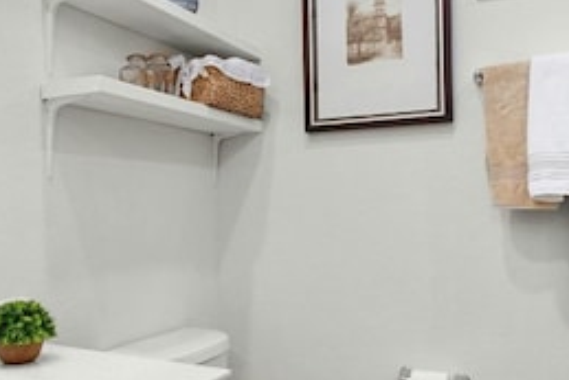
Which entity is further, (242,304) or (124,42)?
(242,304)

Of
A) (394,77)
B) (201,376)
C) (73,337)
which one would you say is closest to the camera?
(201,376)

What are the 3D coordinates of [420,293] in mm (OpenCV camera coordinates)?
(412, 322, 1966)

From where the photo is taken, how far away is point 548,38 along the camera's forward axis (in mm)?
1849

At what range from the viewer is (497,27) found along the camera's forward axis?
1.91 meters

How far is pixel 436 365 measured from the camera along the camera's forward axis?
193cm

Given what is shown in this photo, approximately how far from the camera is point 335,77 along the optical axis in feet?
6.90

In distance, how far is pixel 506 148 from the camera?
1806mm

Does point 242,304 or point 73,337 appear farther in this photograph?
point 242,304

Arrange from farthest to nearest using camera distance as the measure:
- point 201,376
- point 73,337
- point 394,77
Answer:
point 394,77, point 73,337, point 201,376

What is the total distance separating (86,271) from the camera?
1674 mm

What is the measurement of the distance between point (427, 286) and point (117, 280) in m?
0.93

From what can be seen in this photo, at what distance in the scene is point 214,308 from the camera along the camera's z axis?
225cm

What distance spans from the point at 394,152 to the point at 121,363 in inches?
44.5

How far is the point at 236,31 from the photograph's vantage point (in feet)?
7.52

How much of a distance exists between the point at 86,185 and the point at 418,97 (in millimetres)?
1015

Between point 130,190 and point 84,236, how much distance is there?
227 millimetres

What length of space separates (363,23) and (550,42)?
550 millimetres

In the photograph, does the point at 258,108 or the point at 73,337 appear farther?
the point at 258,108

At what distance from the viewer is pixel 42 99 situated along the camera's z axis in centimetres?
154

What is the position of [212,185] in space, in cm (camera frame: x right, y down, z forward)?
(-26, -1, 227)

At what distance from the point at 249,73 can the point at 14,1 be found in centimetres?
75

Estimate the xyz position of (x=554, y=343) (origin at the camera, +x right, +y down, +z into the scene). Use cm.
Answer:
(75, 44, 180)
